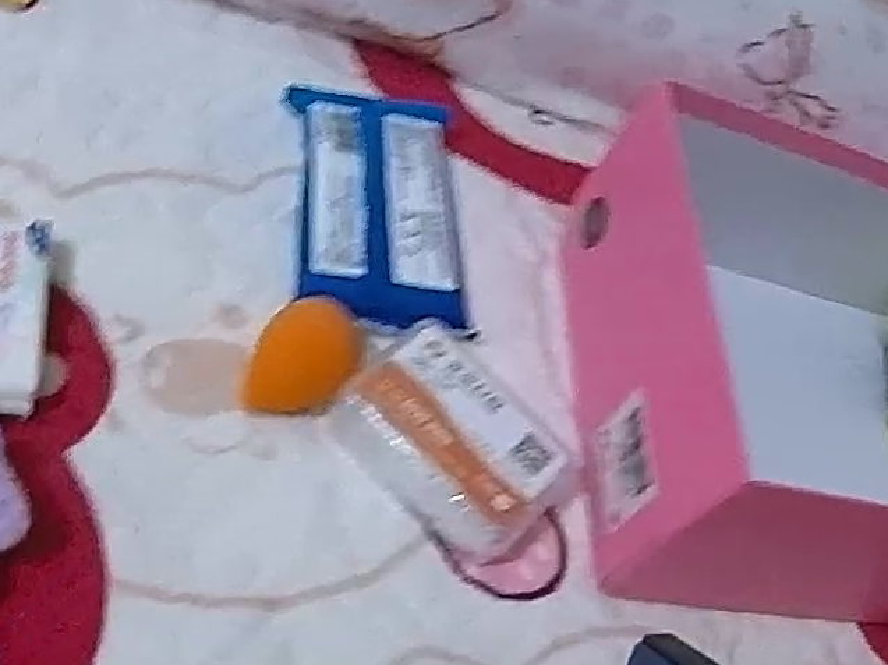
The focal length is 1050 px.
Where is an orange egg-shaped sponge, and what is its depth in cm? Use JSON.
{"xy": [301, 358], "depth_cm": 40.1}
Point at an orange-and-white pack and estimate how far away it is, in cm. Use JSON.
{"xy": [459, 435], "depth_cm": 39.8}
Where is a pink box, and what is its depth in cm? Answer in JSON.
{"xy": [654, 324], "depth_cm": 39.7}
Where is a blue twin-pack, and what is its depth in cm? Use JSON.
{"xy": [382, 212], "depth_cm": 45.4}
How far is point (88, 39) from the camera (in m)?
0.474
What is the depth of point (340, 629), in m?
0.374
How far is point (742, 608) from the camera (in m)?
0.421
